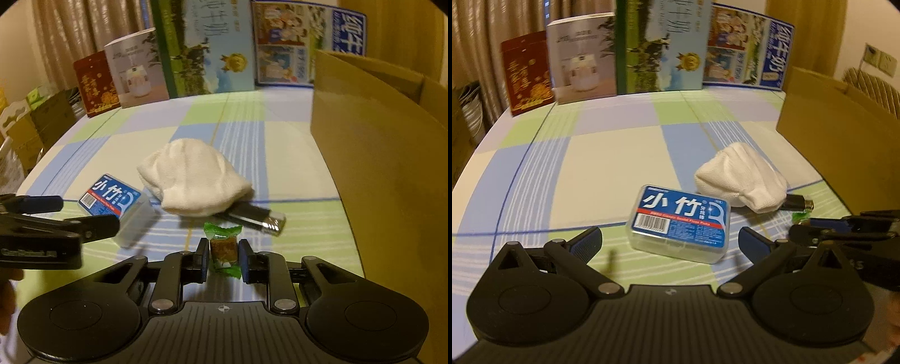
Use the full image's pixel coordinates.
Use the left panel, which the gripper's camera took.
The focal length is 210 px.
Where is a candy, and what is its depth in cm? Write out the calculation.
Pixel: (223, 246)
Endpoints: (221, 273), (222, 227)
Apparent size = √((222 - 221)² + (273 - 227)²) = 46 px
True size ≈ 3.3 cm
Distance = focal length · true size / apparent size = 210 · 3.3 / 46 = 15.1 cm
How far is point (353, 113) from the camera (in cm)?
14.5
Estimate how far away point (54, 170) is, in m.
0.310
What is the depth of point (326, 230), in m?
0.177
